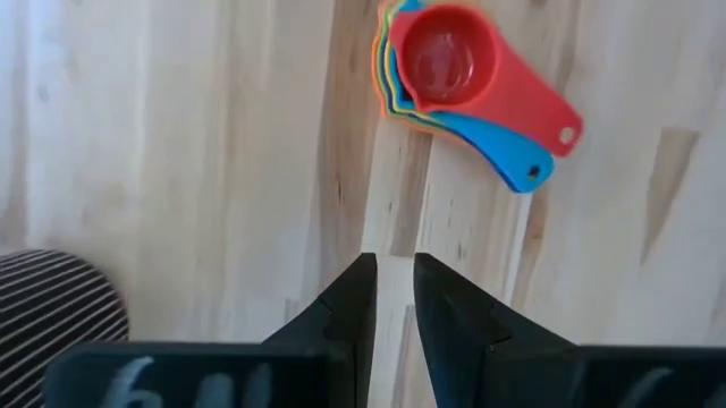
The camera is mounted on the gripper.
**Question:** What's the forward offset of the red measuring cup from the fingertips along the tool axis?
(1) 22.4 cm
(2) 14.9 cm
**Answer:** (2)

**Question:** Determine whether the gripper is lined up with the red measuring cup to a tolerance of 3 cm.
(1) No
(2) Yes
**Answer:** (1)

